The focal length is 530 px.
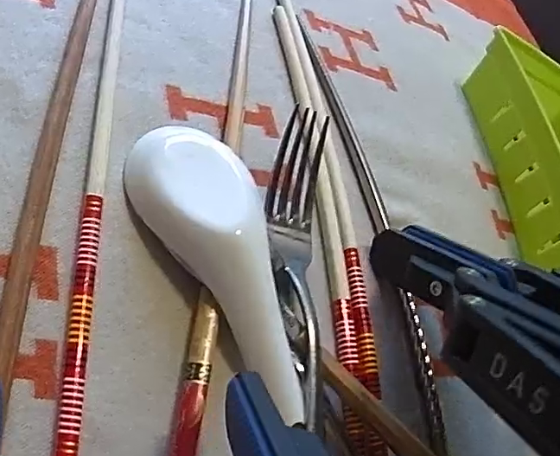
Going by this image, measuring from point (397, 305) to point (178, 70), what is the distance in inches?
4.93

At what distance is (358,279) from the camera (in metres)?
0.19

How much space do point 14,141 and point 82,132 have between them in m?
0.02

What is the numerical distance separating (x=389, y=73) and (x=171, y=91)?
0.14m

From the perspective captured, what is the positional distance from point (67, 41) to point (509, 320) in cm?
17.5

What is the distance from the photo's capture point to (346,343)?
17.8 cm

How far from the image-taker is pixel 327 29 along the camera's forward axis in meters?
0.27

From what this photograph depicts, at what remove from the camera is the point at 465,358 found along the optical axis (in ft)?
0.41

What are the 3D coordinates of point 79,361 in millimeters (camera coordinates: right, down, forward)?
(-52, 35, 129)

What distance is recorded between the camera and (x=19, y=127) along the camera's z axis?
0.15 m

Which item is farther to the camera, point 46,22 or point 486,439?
point 486,439

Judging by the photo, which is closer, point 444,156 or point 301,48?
point 301,48

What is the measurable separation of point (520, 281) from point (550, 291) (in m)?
0.01

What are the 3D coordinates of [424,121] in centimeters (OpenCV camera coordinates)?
(8.0, -5.5, 27.4)

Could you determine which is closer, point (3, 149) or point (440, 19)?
point (3, 149)

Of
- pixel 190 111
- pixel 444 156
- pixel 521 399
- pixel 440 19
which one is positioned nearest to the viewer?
pixel 521 399

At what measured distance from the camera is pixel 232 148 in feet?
0.63

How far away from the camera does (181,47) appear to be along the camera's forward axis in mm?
208

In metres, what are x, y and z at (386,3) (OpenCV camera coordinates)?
(0.078, -0.143, 0.324)

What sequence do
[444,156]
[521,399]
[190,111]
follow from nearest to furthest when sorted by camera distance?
[521,399] < [190,111] < [444,156]

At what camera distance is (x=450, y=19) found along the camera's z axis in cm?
36.9

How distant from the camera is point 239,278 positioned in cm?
15.5

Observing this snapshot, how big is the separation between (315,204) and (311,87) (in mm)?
58
